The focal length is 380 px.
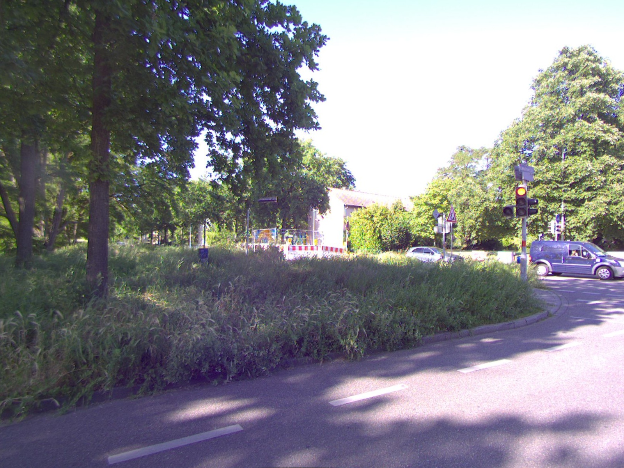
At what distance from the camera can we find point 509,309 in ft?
25.9

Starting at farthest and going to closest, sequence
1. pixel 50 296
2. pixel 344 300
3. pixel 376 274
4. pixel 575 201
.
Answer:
pixel 575 201, pixel 376 274, pixel 344 300, pixel 50 296

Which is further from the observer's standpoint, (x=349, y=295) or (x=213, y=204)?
(x=213, y=204)

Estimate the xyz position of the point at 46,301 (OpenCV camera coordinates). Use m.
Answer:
(-3.89, 0.95, 5.51)

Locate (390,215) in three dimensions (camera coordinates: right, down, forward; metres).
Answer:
(10.26, -2.27, 50.92)

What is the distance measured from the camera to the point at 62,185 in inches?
806

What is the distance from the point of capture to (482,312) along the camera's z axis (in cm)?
737

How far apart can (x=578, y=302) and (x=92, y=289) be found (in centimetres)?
1134

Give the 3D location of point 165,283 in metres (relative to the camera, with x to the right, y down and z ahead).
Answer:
(-3.04, 0.99, 7.89)

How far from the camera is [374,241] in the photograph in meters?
46.7

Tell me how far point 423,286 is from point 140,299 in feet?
16.1

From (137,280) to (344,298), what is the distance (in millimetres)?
3911

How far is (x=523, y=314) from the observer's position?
7991mm

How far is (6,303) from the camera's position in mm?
4652

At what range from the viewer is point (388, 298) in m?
6.67

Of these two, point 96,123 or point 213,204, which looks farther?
point 213,204

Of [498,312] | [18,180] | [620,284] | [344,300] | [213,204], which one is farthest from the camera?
[213,204]

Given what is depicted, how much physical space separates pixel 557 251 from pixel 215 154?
18.7 m

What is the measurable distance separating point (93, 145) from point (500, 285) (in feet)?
26.3

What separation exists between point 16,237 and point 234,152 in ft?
28.7

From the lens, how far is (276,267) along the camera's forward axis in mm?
9669

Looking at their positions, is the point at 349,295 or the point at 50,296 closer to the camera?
the point at 50,296

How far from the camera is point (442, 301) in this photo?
7.07m
